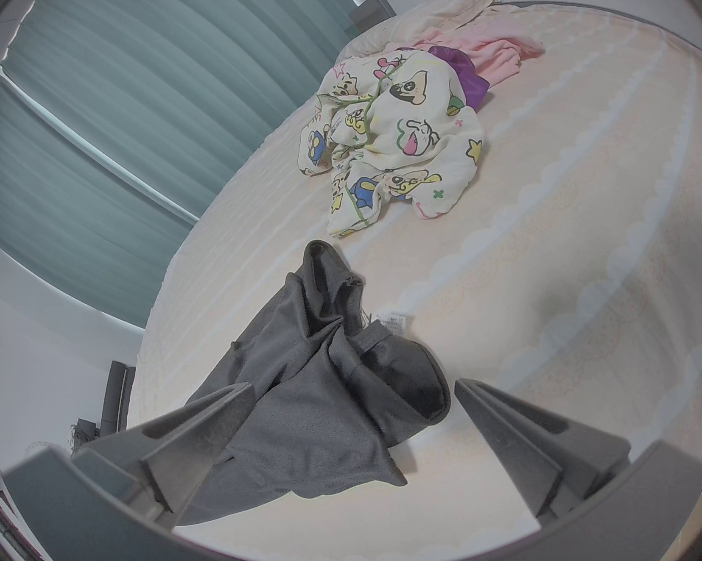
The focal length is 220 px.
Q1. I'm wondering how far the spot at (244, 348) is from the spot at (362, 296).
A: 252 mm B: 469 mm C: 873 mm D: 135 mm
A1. D

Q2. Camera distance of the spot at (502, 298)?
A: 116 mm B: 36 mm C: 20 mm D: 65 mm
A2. A

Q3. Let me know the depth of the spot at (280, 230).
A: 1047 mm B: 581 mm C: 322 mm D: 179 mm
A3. C

